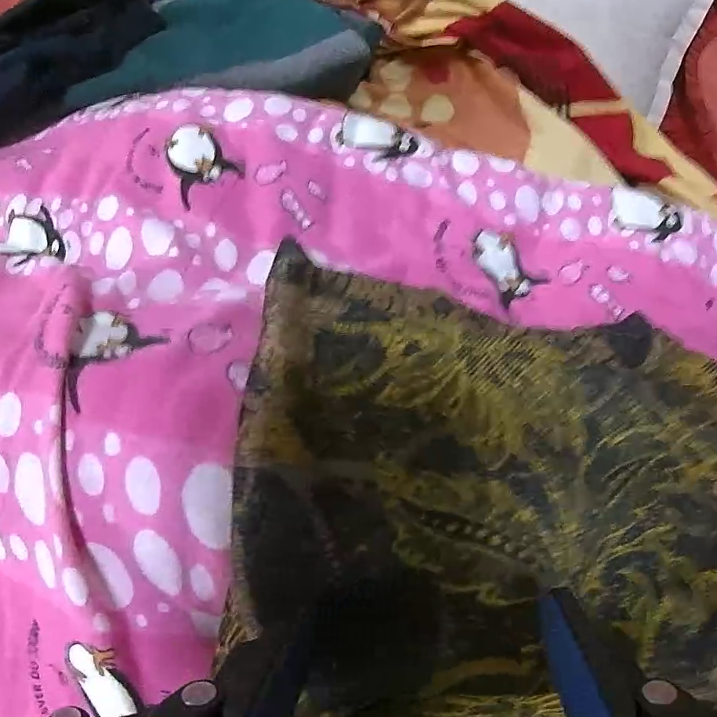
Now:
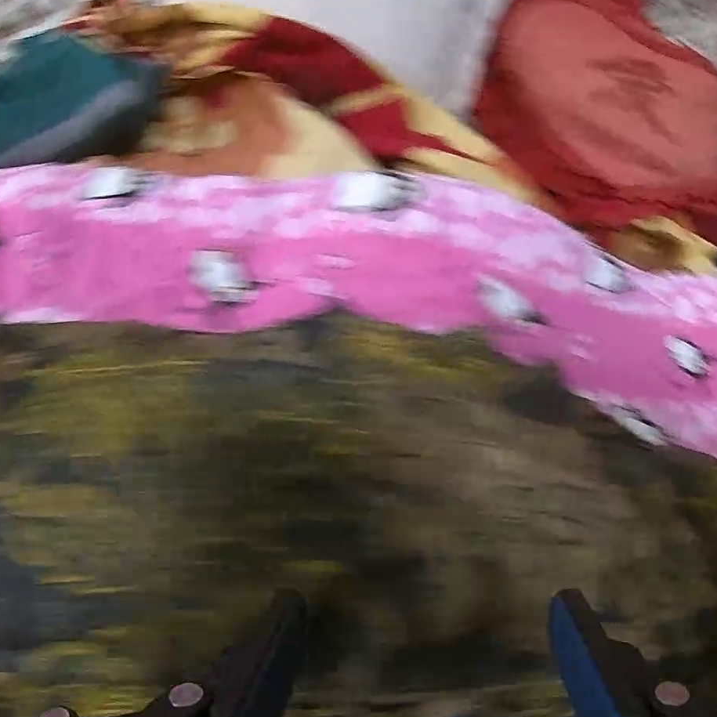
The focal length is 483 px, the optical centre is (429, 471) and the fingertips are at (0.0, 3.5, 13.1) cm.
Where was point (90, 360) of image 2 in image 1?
[410, 324]
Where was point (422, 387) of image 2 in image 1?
out of view
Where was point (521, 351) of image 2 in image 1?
out of view
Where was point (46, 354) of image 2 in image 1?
[349, 306]
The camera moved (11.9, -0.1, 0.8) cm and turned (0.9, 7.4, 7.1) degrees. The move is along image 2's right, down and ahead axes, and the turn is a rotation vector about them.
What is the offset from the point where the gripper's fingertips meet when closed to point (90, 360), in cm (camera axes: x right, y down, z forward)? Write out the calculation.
Same point in image 1: (410, 324)
Lens distortion: too large to triangulate
Estimated depth ≈ 17.3 cm
Right of the camera ≈ -15.2 cm
Down from the camera ≈ -5.0 cm
Offset = (right, down, depth) − fingertips = (-15.2, -5.0, 17.3) − (0.0, 3.5, 13.1) = (-15.2, -8.5, 4.2) cm
Would closing now pinch that exact spot? no
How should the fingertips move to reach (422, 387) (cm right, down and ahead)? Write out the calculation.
Same point in image 1: out of view, so can't triangulate
Estimated depth ≈ 20.8 cm
Right of the camera = (x − centre x) × depth / focal length = (422 − 429) × 20.8 / 483 = -0.3 cm
Down from the camera = (y − centre y) × depth / focal length = (387 − 471) × 20.8 / 483 = -3.6 cm
Offset = (right, down, depth) − fingertips = (-0.3, -3.6, 20.8) − (0.0, 3.5, 13.1) = (-0.3, -7.1, 7.7) cm
Would closing now pinch that exact spot? no
